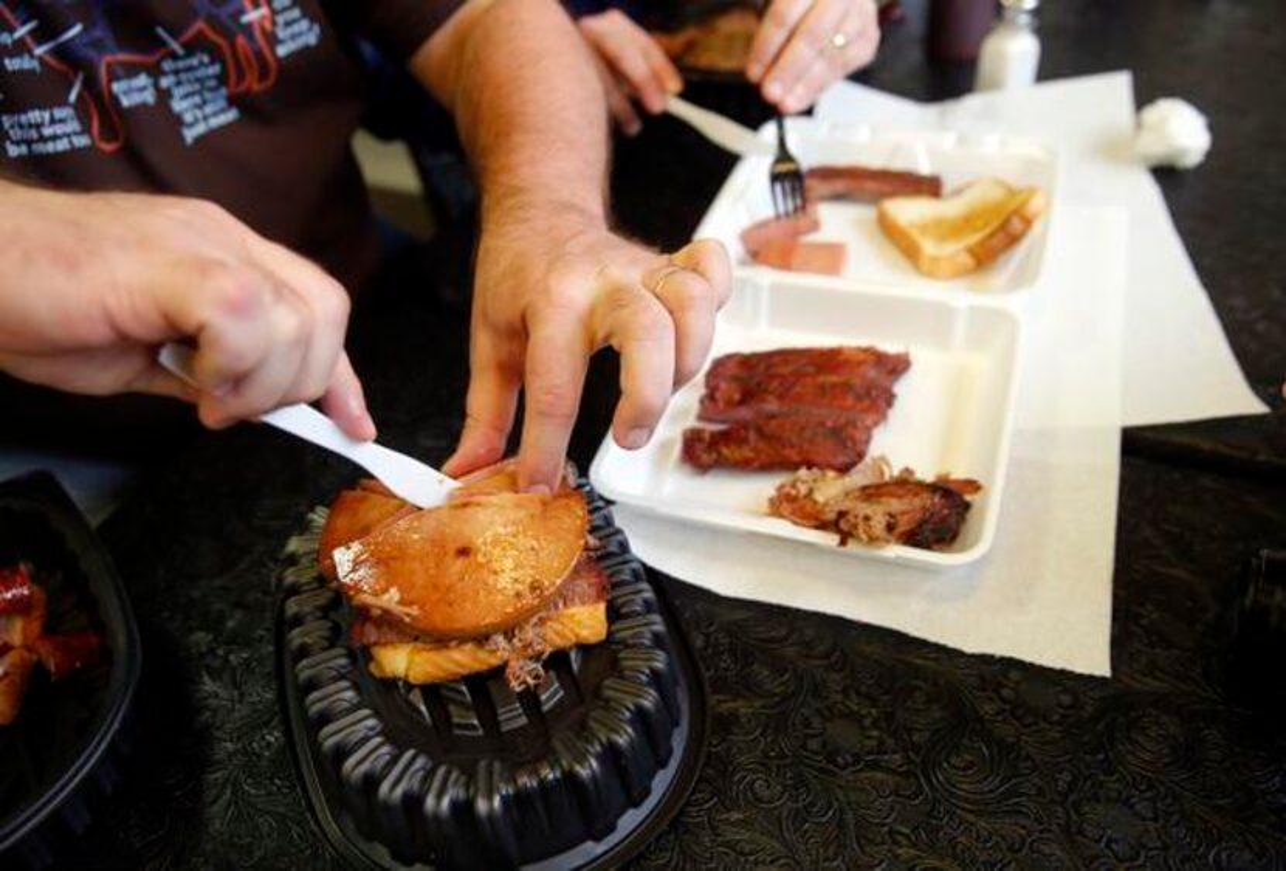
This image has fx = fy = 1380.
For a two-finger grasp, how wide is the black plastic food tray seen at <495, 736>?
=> Maybe 16.5 centimeters.
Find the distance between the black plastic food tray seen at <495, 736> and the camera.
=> The depth is 55.3 centimeters.
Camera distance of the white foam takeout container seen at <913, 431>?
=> The white foam takeout container seen at <913, 431> sits about 74.9 centimeters away.
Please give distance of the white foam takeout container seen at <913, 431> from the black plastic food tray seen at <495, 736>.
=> Around 31.0 centimeters, point to point.
